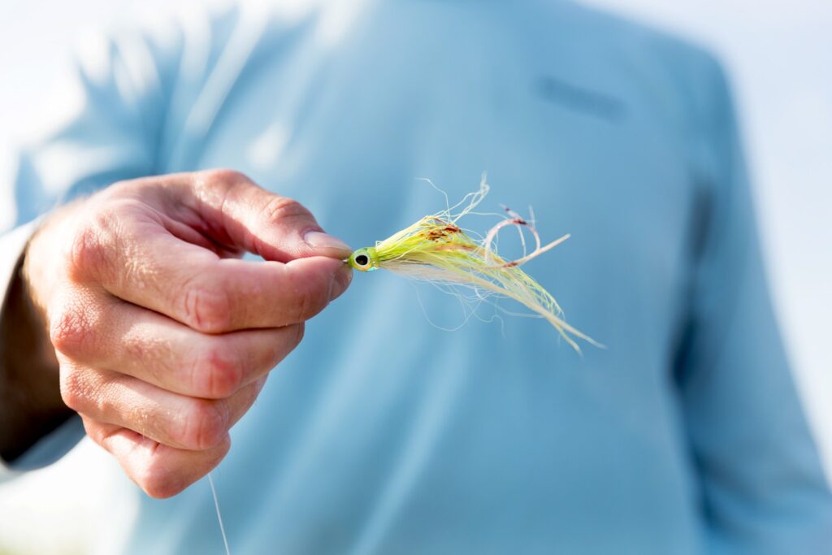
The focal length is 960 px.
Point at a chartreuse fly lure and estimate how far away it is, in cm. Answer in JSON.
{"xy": [468, 262], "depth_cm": 32.4}
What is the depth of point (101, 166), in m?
0.398
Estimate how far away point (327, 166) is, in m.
0.427
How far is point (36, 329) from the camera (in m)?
0.309
